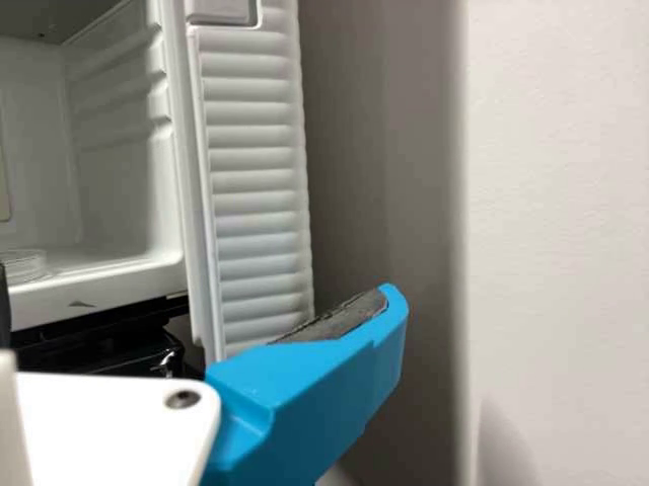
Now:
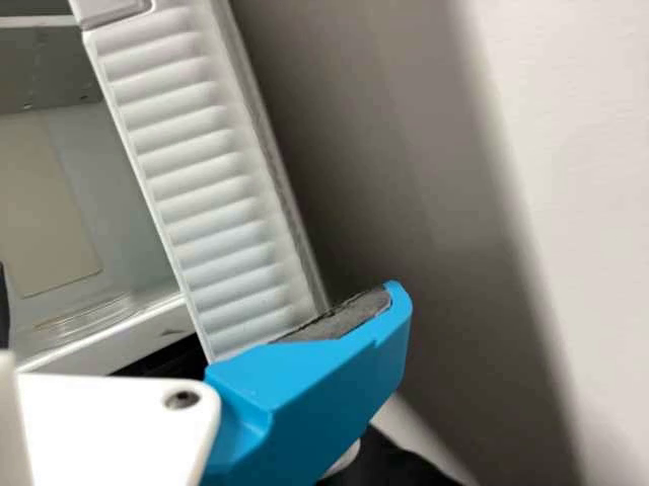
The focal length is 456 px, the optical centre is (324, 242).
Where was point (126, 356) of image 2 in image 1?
[24, 320]
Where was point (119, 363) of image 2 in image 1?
[16, 326]
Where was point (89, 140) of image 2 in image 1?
[34, 80]
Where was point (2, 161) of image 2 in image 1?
out of view
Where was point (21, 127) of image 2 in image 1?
out of view
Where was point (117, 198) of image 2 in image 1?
[46, 148]
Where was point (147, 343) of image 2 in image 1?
[51, 311]
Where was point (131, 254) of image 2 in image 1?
[45, 210]
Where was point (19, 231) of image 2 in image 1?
out of view
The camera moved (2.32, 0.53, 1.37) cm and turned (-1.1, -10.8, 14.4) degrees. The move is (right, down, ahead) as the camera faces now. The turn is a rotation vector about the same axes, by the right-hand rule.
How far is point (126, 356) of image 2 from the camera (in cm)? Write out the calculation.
In image 1: (24, 320)
Lens distortion: small
Corrected for the turn = (24, 320) rotated by (1.1, 10.8, -14.4) degrees = (159, 360)
Parallax in x = 159 - 126 = 33 px
Pixels from centre = 159 - 324 = -165 px
Depth = (focal length × move right - pixels from centre × move ahead) / parallax = (456 × 2.32 - (-165) × 1.37) / 33 = (1057.92 - (-226.05)) / 33 = 1283.97 / 33 = 38.9 cm
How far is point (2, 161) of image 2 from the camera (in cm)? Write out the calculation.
In image 1: out of view, so can't triangulate
Estimated depth ≈ 55.8 cm
